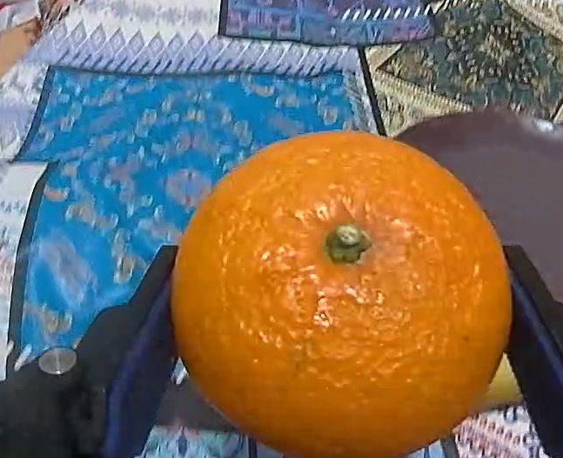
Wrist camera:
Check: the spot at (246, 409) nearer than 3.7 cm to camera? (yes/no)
No.
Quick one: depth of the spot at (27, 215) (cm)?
About 29.0 cm.
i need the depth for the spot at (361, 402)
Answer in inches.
About 3.2 in.
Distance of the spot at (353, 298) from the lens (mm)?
About 83 mm.
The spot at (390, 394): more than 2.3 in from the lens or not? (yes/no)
Yes.
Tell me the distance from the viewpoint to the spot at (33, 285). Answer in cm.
About 27.4 cm.
